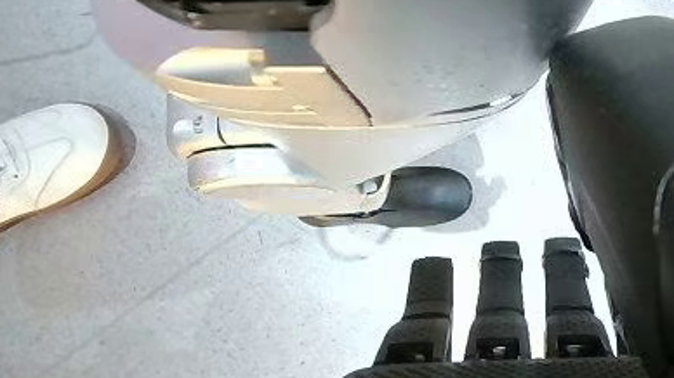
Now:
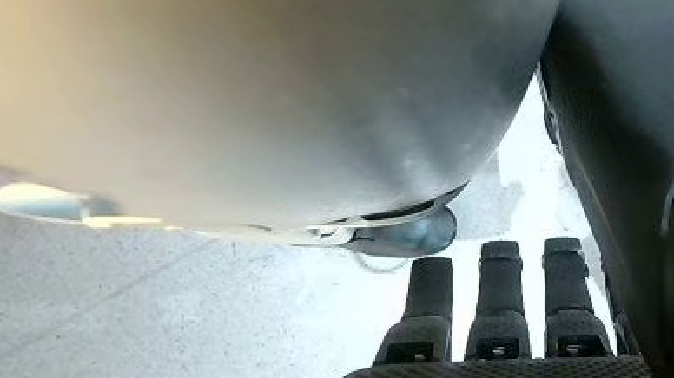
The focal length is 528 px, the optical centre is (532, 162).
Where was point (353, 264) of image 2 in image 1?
[378, 238]
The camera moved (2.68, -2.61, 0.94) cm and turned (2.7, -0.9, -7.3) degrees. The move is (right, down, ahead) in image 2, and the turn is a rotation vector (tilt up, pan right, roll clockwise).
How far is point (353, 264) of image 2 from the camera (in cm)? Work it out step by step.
Same point in image 1: (378, 238)
Lens distortion: small
Corrected for the turn = (378, 238) rotated by (-2.7, 0.9, 7.3) degrees = (376, 243)
Disparity in x = 376 - 353 = 23 px
Pixels from centre = 376 - 532 = -156 px
Depth = (focal length × move right - pixels from centre × move ahead) / disparity = (528 × 2.68 - (-156) × 0.94) / 23 = (1415.04 - (-146.64)) / 23 = 1561.68 / 23 = 67.9 cm
